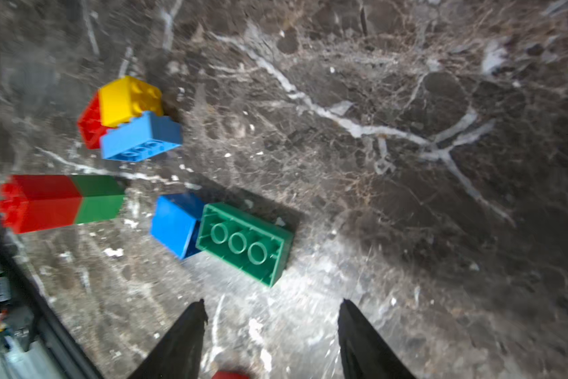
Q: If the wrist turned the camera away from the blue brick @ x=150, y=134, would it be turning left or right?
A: Right.
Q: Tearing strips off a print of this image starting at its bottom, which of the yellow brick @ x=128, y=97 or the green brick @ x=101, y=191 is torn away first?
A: The green brick.
